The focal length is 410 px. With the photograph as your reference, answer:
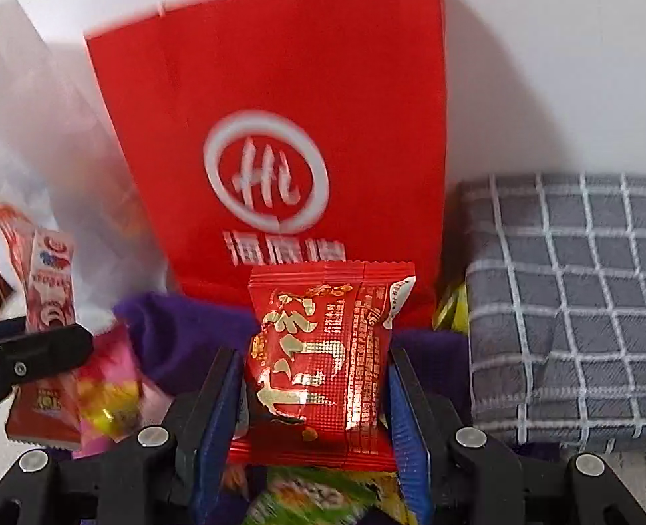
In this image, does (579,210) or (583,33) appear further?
(579,210)

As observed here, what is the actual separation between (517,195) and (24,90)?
423 mm

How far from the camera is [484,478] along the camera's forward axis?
0.210 ft

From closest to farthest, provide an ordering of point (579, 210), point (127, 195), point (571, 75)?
1. point (571, 75)
2. point (579, 210)
3. point (127, 195)

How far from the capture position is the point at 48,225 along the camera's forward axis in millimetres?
293

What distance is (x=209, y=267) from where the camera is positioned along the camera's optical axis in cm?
33.2

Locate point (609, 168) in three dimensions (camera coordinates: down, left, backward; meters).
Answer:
(-0.085, -0.264, -0.303)

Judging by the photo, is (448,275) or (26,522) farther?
(448,275)

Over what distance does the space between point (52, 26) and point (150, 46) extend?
24.1cm

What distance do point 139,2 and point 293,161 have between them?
0.772 ft

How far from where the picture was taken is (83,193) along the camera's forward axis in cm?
30.0

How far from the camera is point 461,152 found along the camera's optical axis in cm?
33.7

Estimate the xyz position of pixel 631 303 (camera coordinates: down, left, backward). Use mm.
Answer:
(33, -239, -252)

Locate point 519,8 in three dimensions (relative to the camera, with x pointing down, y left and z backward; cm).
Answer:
(-19.2, -15.1, -24.3)

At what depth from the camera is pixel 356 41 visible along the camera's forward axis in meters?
0.190

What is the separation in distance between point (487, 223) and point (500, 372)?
134 mm

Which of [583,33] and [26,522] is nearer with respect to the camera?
[26,522]

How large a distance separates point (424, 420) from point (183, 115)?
0.230m

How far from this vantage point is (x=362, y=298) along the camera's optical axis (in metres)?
0.121

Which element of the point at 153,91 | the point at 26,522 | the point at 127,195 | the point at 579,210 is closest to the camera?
the point at 26,522

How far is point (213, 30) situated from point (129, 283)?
0.253 meters

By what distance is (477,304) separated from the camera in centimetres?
27.4

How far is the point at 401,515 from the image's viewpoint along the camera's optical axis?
0.204 m
